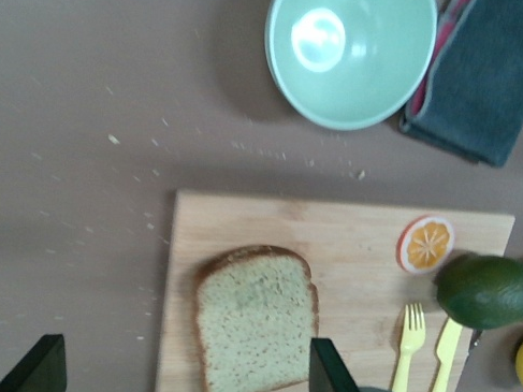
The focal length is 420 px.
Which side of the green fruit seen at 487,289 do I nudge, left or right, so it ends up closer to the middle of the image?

right

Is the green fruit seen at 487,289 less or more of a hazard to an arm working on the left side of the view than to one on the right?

less

